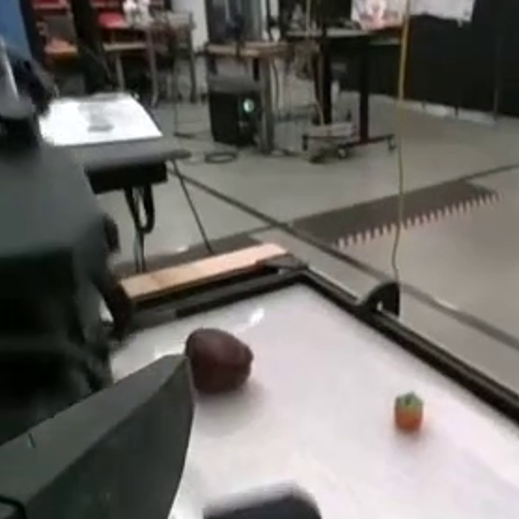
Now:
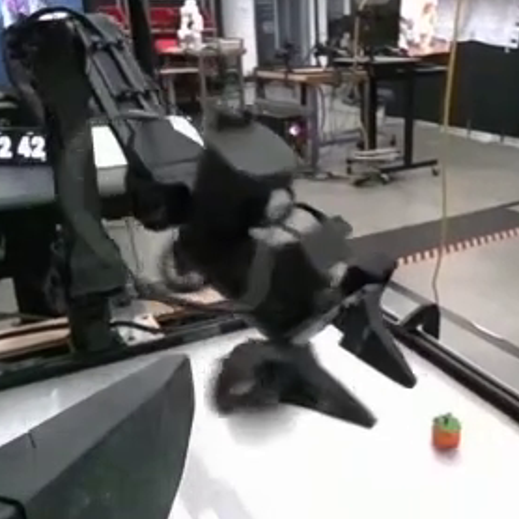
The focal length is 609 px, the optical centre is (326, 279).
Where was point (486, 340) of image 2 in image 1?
[444, 313]
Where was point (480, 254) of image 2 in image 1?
[438, 228]
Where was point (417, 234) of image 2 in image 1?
[374, 210]
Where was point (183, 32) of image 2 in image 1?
[129, 6]
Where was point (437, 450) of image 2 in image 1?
[400, 430]
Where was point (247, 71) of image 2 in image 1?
[197, 47]
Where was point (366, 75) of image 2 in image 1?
[320, 49]
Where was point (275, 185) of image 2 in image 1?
moved
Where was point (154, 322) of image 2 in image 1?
[107, 312]
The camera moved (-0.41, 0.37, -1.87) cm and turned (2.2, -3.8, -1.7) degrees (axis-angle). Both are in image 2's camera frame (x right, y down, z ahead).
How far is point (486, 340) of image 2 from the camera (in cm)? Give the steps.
Same point in image 1: (444, 313)
Lens distortion: small
With the camera's turn undone = (444, 313) rotated by (-2.2, 3.8, 1.7) degrees = (486, 341)
Shift in y = 341 − 340 = 1 px, too small to triangulate
Depth by eye ≈ 256.8 cm
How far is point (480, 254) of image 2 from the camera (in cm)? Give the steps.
Same point in image 1: (438, 228)
Lens distortion: small
With the camera's turn undone = (438, 228) rotated by (-2.2, 3.8, 1.7) degrees = (481, 255)
Shift in x = 481 − 480 = 1 px, too small to triangulate
Depth by eye ≈ 351.0 cm
